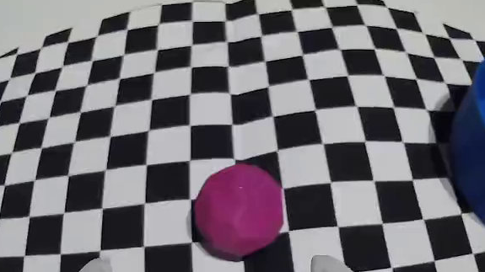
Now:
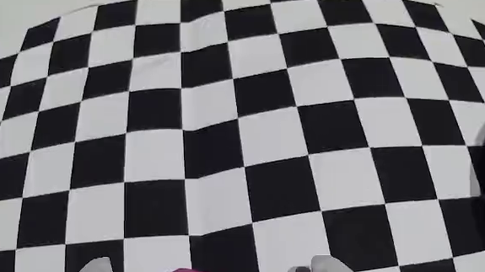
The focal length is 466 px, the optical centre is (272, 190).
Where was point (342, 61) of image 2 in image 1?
[341, 51]
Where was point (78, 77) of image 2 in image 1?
[149, 56]
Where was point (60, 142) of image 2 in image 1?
[140, 100]
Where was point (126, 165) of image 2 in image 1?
[192, 115]
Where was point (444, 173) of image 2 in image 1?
[410, 126]
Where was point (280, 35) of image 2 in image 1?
[299, 33]
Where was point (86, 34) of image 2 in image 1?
[154, 26]
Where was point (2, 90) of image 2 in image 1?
[85, 63]
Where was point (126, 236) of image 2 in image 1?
[192, 158]
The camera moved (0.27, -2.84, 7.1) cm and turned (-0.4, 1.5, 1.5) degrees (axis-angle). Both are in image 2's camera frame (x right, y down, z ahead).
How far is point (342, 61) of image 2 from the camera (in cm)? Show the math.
In image 1: (341, 51)
Lens distortion: too large to triangulate
Estimated depth ≈ 16.6 cm
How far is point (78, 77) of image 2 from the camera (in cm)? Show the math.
In image 1: (149, 56)
Lens distortion: too large to triangulate
Estimated depth ≈ 16.9 cm
